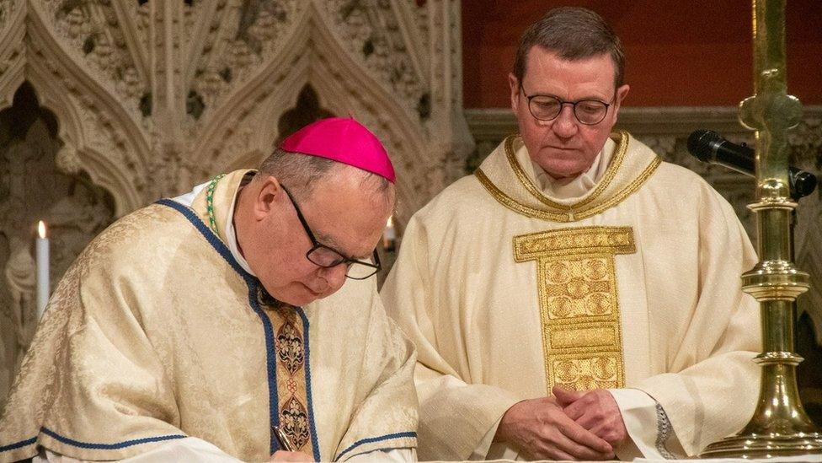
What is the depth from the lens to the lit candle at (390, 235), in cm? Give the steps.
Edge pixels: (391, 216), (389, 250)
Physical size across the view: about 14.4 cm
Size in pixels = sqrt((391 - 389)^2 + (250 - 216)^2) = 34 px
Focal length: about 2870 px
Distance from the camera = focal length * physical size / size in pixels = 2870 * 14.4 / 34 = 1215.5 cm
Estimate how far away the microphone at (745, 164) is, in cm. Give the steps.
Edge pixels: (687, 137), (814, 191)
Physical size across the view: about 37.5 cm
Size in pixels = sqrt((814 - 687)^2 + (191 - 137)^2) = 138 px
Distance from the camera = focal length * physical size / size in pixels = 2870 * 37.5 / 138 = 779.9 cm
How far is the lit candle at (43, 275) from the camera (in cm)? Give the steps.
Edge pixels: (40, 220), (40, 318)
Physical size across the view: about 28.1 cm
Size in pixels = 318 - 220 = 98 px
Distance from the camera = focal length * physical size / size in pixels = 2870 * 28.1 / 98 = 822.9 cm
